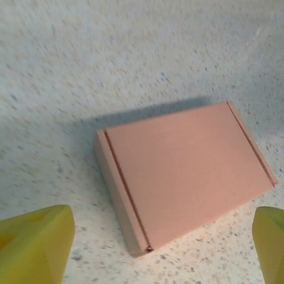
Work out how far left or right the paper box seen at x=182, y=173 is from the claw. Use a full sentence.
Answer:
The off-center distance of the paper box seen at x=182, y=173 from the gripper centerline is 17 mm right.
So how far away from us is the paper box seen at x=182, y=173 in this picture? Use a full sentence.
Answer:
The paper box seen at x=182, y=173 sits 221 mm from the camera.
